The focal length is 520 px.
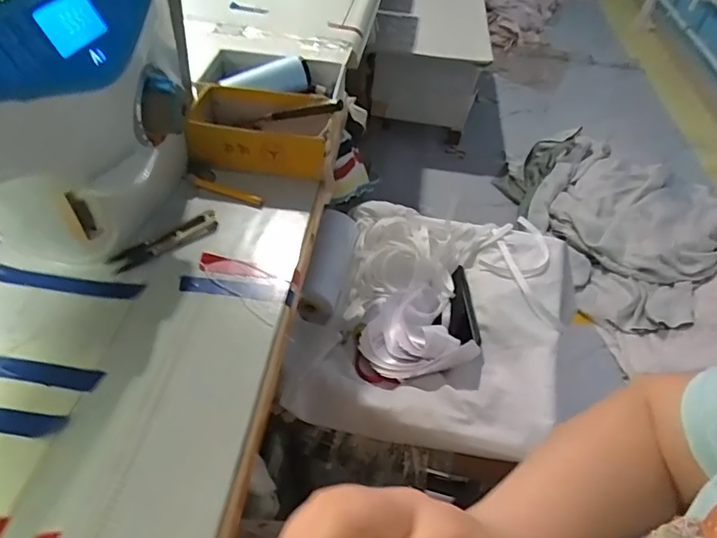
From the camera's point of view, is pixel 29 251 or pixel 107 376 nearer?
pixel 107 376

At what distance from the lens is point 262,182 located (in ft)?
1.748

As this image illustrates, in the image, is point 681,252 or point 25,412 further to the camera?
point 681,252

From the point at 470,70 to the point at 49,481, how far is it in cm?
173.1

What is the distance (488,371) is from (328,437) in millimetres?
220

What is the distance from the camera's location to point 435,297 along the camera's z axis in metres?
0.758

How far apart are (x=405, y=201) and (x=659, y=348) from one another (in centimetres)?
99.7

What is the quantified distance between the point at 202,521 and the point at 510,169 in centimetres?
183.1

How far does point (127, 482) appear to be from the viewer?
330 millimetres

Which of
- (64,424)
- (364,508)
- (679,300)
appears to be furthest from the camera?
(679,300)

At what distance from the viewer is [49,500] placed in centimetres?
31.3

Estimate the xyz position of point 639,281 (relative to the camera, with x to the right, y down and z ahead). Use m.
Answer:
(0.814, 0.036, 1.513)

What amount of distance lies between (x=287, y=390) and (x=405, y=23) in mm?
1679

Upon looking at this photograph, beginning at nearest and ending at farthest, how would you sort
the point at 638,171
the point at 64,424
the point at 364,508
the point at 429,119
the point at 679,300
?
the point at 364,508, the point at 64,424, the point at 679,300, the point at 638,171, the point at 429,119

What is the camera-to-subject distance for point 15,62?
0.962 ft

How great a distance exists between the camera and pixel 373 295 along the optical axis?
788 mm

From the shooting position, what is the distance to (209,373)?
1.265 feet

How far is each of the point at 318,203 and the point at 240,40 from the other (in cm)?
46.1

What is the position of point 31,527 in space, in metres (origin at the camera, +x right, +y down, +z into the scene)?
(-0.189, 0.149, 0.301)

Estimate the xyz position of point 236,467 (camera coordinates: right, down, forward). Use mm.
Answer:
(-83, 135, 354)

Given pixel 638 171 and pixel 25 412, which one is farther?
pixel 638 171

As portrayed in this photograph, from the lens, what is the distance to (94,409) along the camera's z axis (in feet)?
1.165

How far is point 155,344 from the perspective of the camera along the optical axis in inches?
15.31
